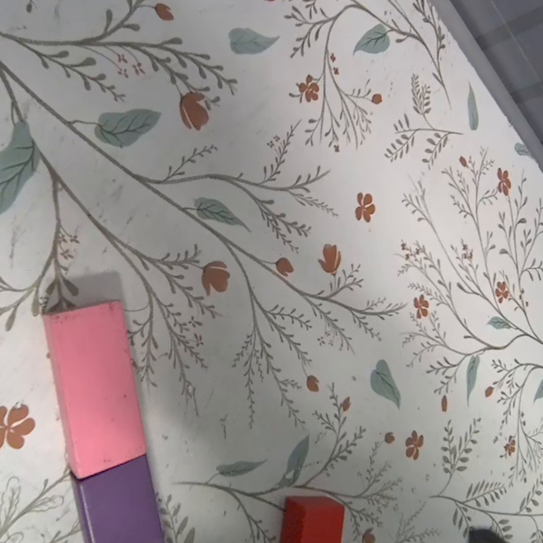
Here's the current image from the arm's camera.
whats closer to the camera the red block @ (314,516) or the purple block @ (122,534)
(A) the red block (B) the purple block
B
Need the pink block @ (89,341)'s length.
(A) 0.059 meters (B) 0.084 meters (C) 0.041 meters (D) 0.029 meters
A
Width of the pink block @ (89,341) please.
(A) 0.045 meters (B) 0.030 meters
B
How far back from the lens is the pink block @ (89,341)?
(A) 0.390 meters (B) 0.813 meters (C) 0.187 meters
C
